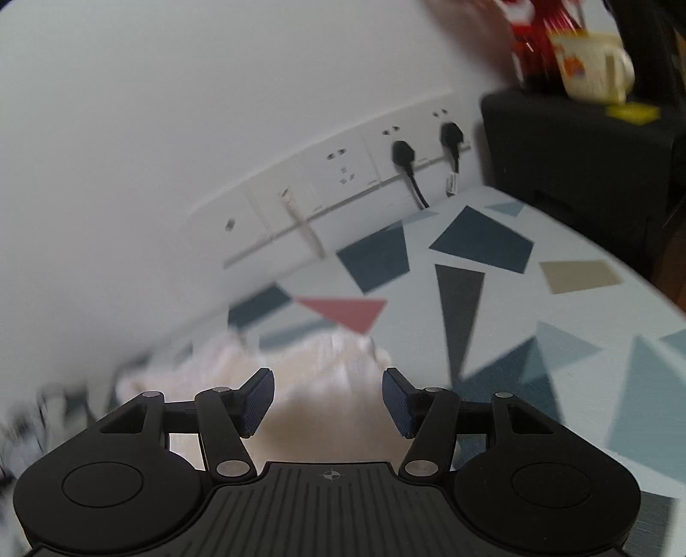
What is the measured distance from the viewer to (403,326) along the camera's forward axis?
31.9cm

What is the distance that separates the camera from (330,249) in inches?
18.99

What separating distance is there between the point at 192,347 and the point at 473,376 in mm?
380

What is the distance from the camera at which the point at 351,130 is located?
397 millimetres

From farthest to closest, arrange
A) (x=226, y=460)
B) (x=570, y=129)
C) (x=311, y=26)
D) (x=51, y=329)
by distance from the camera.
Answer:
(x=51, y=329) → (x=311, y=26) → (x=570, y=129) → (x=226, y=460)

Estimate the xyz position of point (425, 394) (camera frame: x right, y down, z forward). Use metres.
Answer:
(0.030, 0.030, 0.095)

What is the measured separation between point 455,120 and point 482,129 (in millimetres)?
54

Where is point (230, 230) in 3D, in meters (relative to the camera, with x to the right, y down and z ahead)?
(-0.140, -0.098, 0.435)

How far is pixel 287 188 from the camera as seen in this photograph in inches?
16.58

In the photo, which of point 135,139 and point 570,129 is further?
point 135,139

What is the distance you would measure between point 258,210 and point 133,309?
10.42 inches

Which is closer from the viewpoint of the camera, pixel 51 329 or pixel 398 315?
pixel 398 315

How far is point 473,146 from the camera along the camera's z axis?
1.441ft

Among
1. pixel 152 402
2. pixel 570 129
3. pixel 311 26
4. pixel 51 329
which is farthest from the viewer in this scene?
pixel 51 329

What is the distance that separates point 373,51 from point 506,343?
0.400 meters

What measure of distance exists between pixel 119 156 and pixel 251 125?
19.0 cm

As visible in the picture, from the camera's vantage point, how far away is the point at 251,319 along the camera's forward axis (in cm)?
43.8

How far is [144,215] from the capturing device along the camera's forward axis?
0.393 metres

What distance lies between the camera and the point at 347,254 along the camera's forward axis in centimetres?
45.9

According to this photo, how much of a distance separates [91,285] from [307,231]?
36.3 cm

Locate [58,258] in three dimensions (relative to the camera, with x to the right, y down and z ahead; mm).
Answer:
(-435, -67, 382)

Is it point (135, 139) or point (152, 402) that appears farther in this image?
point (135, 139)

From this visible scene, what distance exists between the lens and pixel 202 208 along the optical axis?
1.342ft
